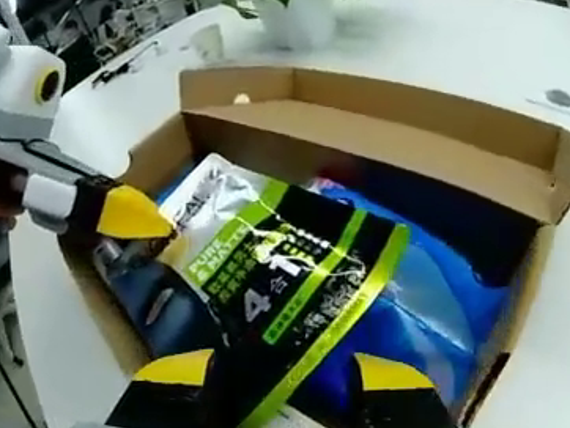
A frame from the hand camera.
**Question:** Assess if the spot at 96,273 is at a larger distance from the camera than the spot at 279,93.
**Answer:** No.

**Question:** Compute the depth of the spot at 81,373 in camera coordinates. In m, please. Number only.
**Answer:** 0.222

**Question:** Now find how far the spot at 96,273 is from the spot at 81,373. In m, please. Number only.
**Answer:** 0.096

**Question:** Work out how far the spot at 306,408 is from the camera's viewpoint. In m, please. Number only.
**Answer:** 0.112

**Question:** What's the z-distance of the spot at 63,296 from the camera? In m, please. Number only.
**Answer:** 0.292

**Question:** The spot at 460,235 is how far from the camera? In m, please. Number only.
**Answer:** 0.145

